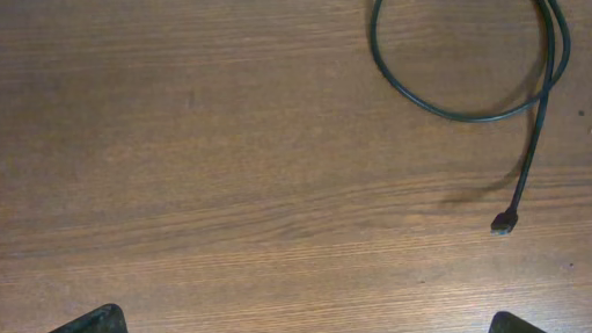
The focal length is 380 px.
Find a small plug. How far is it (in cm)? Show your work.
Location: (505, 219)
Edges: (496, 234), (512, 210)
Apparent size = √((512 − 496)² + (234 − 210)²) = 29 px
Physical size ≈ 2.7 cm
Distance from the camera = focal length × physical size / apparent size = 380 × 2.7 / 29 = 35.4 cm
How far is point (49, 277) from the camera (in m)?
0.323
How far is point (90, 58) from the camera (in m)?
0.353
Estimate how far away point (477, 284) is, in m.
0.326
